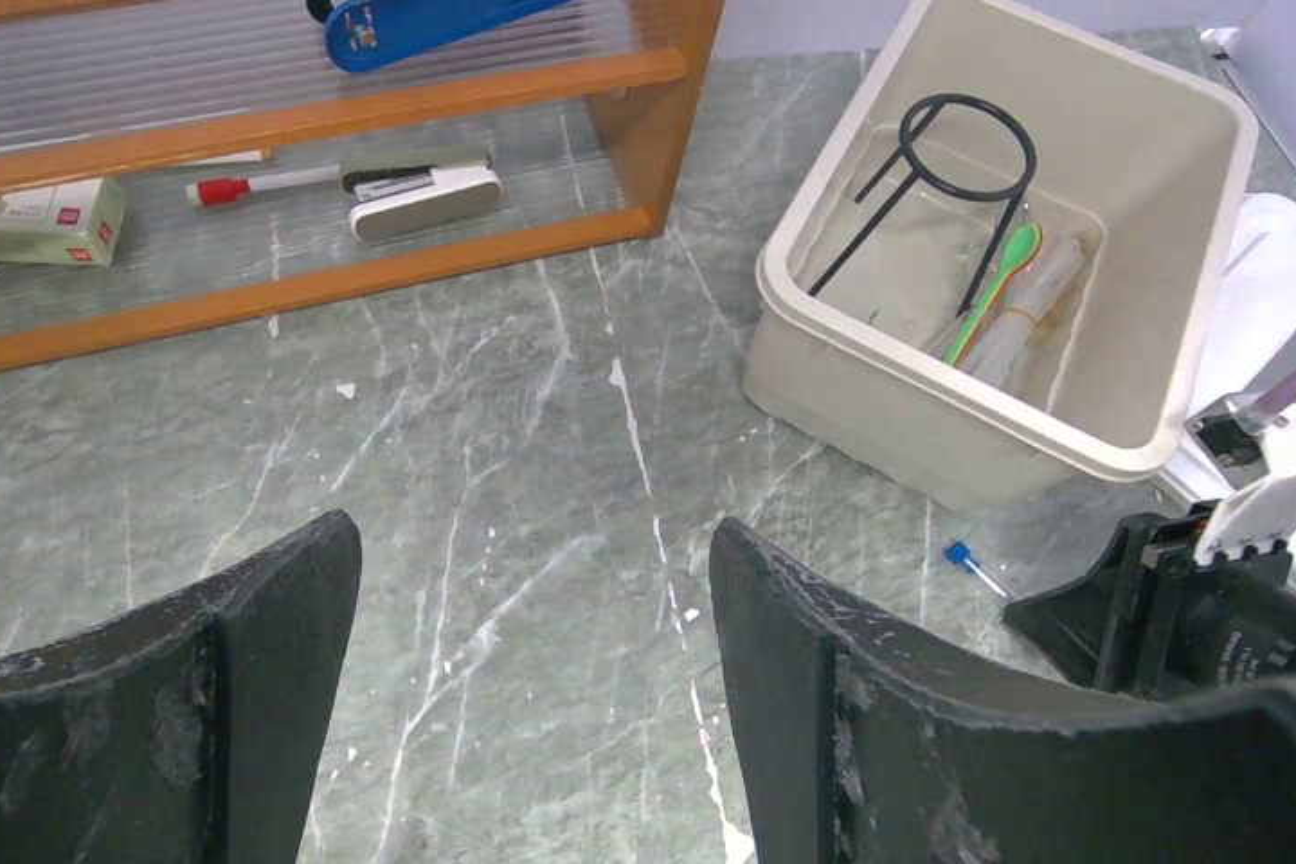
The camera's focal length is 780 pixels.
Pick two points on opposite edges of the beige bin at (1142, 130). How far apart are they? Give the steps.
True size ≈ 21.3 cm
Opposite edges: (805, 184), (1199, 342)
Apparent size = √((1199 - 805)² + (342 - 184)²) = 424 px
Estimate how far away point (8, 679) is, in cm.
7.0
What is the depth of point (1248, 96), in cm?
70.3
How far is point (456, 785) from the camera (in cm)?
41.6
